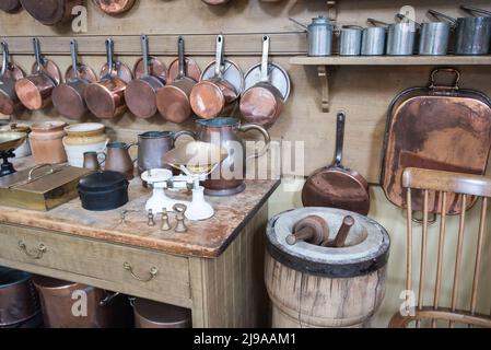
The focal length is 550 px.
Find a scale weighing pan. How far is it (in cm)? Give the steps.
Position in the image: (196, 156)
Endpoints: (164, 159), (228, 154)
Apparent span = √((228 - 164)² + (159 - 154)²) = 64 px
Real span ≈ 25.3 cm
Distance = focal length × real span / apparent span = 550 × 25.3 / 64 = 217.4 cm
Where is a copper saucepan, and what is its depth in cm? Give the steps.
Position in the image: (337, 182)
Endpoints: (338, 113), (339, 208)
Apparent span = √((339 - 338)² + (208 - 113)²) = 95 px
Real span ≈ 43.1 cm
Distance = focal length × real span / apparent span = 550 × 43.1 / 95 = 249.5 cm
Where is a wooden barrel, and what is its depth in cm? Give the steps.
Position in the image: (326, 272)
Endpoints: (266, 283), (386, 260)
Apparent span = √((386 - 266)² + (283 - 260)²) = 122 px
Real span ≈ 45.2 cm
Distance = focal length × real span / apparent span = 550 × 45.2 / 122 = 203.8 cm
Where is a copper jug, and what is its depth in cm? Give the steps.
Position in the image: (236, 153)
Endpoints: (226, 195), (231, 117)
Apparent span = √((231 - 226)² + (195 - 117)²) = 78 px
Real span ≈ 32.9 cm
Distance = focal length × real span / apparent span = 550 × 32.9 / 78 = 232.0 cm
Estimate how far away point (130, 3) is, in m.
2.649
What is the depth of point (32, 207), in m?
2.245
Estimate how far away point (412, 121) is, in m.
2.275
